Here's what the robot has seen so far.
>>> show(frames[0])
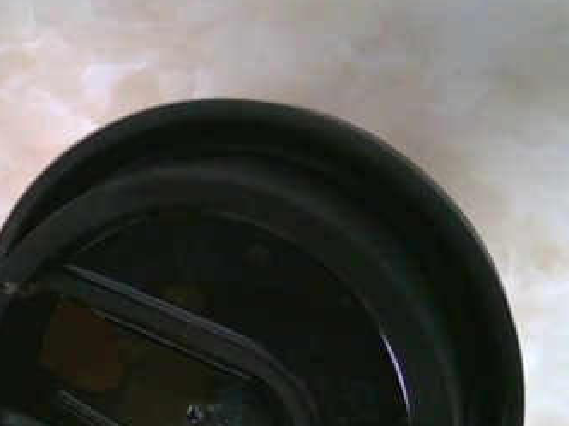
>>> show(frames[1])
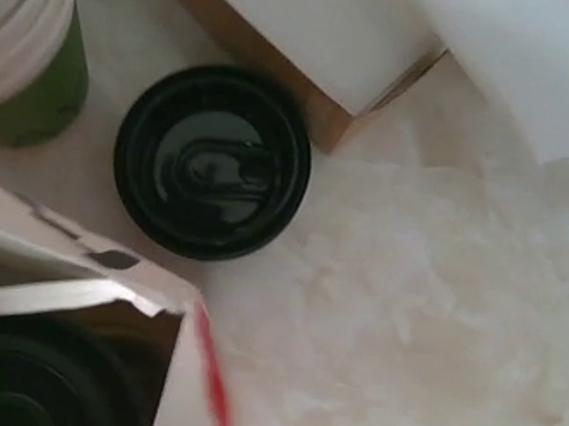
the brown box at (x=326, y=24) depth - 30.9 cm
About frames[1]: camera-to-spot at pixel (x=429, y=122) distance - 36.2 cm
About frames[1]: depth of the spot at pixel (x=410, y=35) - 31.6 cm
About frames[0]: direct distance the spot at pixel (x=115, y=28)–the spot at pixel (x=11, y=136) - 5.2 cm
